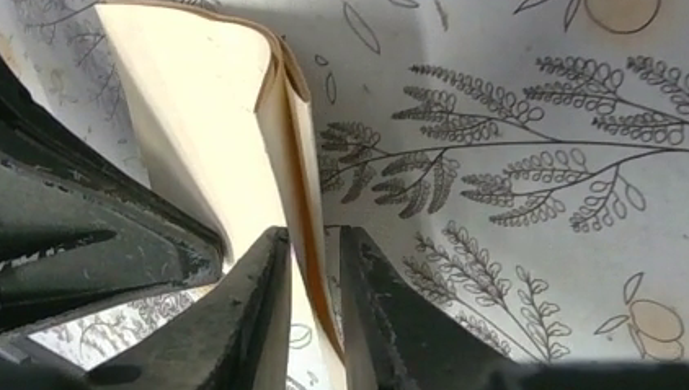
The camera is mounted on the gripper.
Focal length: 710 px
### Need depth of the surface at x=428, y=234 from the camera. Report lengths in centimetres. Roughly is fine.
16 cm

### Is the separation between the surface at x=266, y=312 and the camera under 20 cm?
yes

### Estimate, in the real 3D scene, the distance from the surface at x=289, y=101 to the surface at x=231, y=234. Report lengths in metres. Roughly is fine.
0.07 m

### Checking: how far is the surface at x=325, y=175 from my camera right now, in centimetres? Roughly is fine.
18 cm

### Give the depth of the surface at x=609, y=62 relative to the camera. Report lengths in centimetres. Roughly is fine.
11 cm

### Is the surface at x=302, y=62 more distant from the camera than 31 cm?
no

